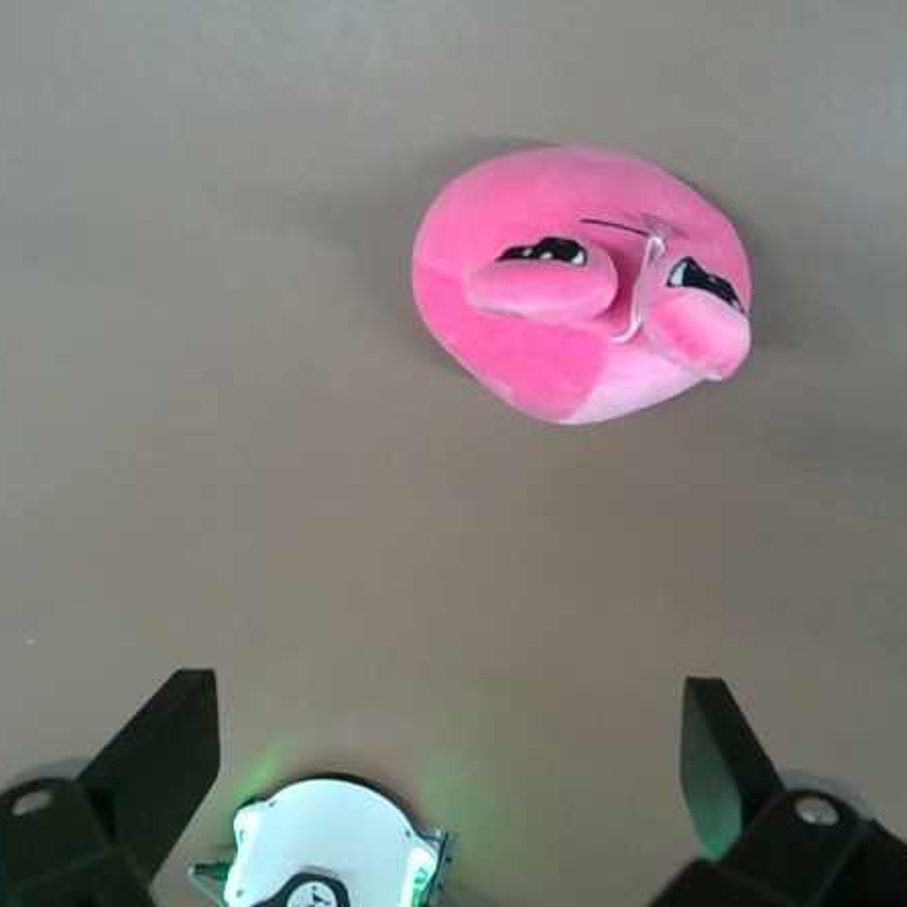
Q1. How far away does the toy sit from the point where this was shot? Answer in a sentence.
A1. It's roughly 316 mm from the lens.

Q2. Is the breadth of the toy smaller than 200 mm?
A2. yes

